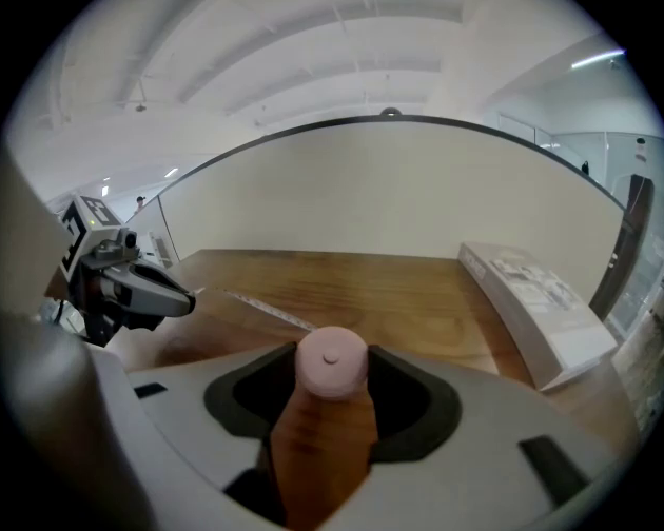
Prompt: Which object, the spot at 472,280 or the spot at 366,358, has more distance to the camera?
Response: The spot at 472,280

Prompt: Along the viewing direction, how far away is the pink tape measure case at pixel 330,364, in cm? No need to be exact. Spell it out.
Response: Ten centimetres

Prompt: From where the camera stands, is the spot at 405,184 or the spot at 265,203 closer?
Response: The spot at 405,184

Prompt: Depth to the spot at 448,313, please. [cm] No need to be exact. Spell it out.
Response: Seventeen centimetres

Prompt: Tell me how far it is between the pink tape measure case at pixel 330,364 and the spot at 430,330. [cm] No need to be exact. Spell it out.
Response: Twelve centimetres

